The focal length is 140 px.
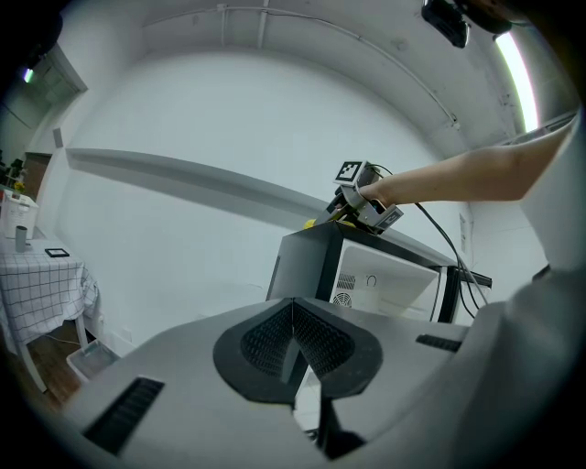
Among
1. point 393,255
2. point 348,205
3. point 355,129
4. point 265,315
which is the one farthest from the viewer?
point 355,129

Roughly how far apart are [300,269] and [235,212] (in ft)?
1.88

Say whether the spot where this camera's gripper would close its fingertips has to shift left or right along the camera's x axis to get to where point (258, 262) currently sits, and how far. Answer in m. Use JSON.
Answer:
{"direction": "left", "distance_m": 0.173}

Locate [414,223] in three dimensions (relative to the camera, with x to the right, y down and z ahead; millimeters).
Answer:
(934, -56, 840)

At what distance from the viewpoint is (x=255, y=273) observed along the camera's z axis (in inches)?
27.10

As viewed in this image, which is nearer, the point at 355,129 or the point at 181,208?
the point at 181,208

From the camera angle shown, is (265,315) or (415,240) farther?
(415,240)

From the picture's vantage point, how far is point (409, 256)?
22.6cm

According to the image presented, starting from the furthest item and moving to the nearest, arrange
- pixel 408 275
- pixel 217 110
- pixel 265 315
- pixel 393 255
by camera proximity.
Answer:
1. pixel 217 110
2. pixel 408 275
3. pixel 393 255
4. pixel 265 315

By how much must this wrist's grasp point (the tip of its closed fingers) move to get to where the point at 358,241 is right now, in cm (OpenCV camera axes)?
(9.3, -3.9, 8.3)

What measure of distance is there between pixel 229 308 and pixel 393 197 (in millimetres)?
805

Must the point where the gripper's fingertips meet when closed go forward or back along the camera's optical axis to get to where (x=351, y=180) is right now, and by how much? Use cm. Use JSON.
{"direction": "forward", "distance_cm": 14.9}

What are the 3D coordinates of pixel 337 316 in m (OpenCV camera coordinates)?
(0.028, 0.050, 0.072)

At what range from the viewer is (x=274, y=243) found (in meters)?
0.73

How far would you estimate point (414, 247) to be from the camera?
3.162ft

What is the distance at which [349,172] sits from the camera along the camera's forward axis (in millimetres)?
269

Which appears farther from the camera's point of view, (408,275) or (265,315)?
(408,275)

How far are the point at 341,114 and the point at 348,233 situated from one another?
105.8cm

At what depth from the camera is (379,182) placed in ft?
0.80

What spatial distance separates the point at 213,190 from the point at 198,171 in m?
0.13

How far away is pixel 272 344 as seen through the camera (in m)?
0.07

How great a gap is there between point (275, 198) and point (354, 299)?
24.02 inches

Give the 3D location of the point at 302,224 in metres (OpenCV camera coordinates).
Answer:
(0.069, -0.037, 0.777)

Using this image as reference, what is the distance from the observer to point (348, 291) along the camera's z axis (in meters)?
0.41

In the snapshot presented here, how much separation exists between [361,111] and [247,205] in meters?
1.19

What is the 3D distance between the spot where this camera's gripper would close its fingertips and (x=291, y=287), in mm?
161

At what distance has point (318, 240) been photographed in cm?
21.7
